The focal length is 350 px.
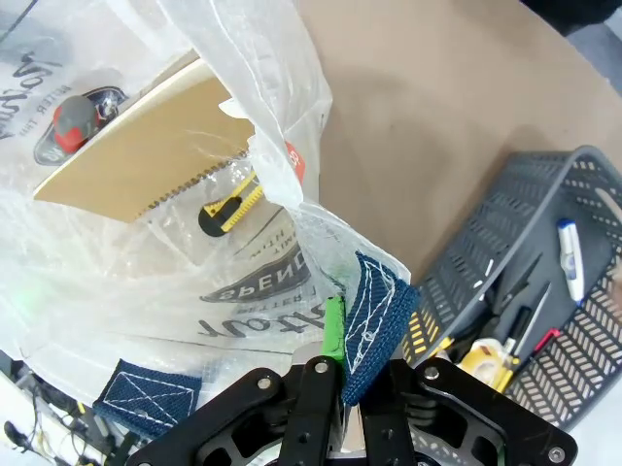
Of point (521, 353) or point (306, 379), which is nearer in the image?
point (306, 379)

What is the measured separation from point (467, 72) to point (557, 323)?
1.004 ft

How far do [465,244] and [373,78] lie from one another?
0.184 m

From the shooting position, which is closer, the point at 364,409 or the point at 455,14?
the point at 364,409

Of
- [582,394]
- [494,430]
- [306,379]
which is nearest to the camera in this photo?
[494,430]

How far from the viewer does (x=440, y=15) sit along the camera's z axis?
0.976ft

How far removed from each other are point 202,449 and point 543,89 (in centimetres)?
42.1

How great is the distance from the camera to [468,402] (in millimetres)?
82

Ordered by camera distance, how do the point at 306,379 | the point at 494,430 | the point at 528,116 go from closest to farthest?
the point at 494,430
the point at 306,379
the point at 528,116

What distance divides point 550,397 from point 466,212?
222 mm

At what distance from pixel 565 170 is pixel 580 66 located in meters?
0.206

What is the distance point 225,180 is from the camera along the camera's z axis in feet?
1.045

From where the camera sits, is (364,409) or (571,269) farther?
(571,269)

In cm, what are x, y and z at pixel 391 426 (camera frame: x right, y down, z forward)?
(1.9, 4.7, 7.8)

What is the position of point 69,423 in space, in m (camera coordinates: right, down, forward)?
(-0.500, 0.374, 0.521)

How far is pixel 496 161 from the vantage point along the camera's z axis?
1.083ft

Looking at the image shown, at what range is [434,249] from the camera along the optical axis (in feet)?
1.169

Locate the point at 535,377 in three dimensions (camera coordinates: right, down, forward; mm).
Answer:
(253, 159, 332)

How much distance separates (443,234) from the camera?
1.155 feet

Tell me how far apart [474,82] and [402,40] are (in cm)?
8.5

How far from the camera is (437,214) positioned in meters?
0.348

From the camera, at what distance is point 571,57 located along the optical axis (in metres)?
0.291

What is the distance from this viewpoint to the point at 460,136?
1.074ft
